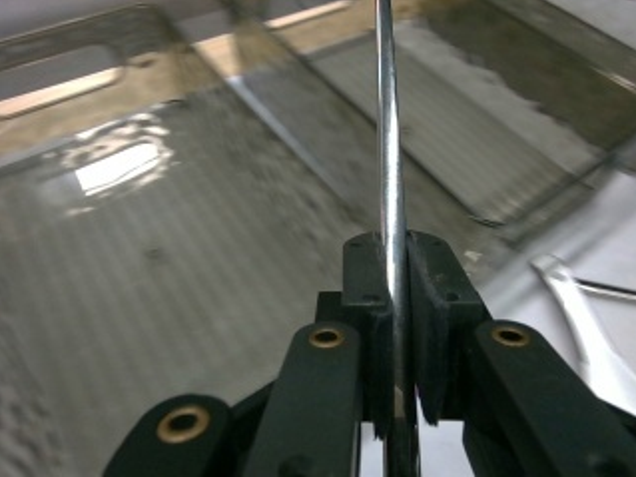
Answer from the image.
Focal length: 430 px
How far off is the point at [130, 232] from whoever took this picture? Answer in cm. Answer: Looks like 27.1 centimetres.
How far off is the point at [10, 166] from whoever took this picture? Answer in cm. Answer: Looks like 30.4 centimetres.
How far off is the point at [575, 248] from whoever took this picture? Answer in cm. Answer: Looks like 26.2 centimetres.
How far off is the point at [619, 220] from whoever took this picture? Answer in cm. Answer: Looks like 27.4 centimetres.
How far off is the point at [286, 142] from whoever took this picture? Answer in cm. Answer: Looks like 20.9 centimetres.
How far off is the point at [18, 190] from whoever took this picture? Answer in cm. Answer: Looks like 29.2 centimetres.
